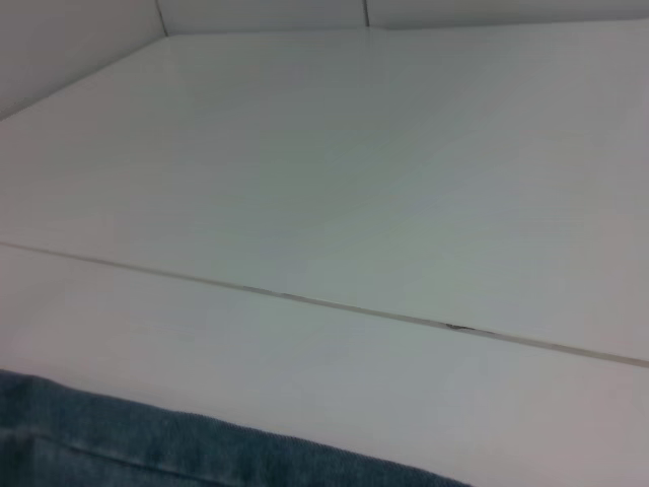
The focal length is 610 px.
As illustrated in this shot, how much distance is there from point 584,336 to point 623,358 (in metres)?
0.02

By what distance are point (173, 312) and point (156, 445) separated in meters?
0.12

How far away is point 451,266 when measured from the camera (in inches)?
16.67

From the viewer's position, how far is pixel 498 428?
0.31 m

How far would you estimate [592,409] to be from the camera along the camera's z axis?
31.2 centimetres

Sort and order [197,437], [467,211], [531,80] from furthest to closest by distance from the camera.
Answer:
[531,80], [467,211], [197,437]

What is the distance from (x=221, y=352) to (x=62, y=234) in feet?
0.83

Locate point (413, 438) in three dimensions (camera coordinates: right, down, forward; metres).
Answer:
(0.041, 0.098, 0.312)

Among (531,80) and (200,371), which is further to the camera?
(531,80)

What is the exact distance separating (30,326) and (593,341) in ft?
1.26

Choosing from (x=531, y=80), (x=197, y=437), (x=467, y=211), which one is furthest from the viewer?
(x=531, y=80)

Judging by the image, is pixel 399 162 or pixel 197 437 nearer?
pixel 197 437

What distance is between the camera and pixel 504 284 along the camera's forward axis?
40.0cm

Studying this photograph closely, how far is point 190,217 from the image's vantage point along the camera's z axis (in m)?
0.55

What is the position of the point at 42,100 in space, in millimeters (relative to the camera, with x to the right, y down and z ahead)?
(-418, -208, 897)

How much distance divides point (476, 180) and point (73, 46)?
68.7cm

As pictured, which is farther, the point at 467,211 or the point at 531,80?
the point at 531,80

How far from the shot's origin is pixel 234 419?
339 millimetres

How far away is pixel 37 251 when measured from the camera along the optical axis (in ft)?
1.78

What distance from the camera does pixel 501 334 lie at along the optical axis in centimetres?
36.4

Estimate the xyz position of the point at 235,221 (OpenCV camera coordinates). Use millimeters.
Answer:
(-82, -20, 524)

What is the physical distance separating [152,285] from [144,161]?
238 mm

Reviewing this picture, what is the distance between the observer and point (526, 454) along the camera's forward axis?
295 millimetres
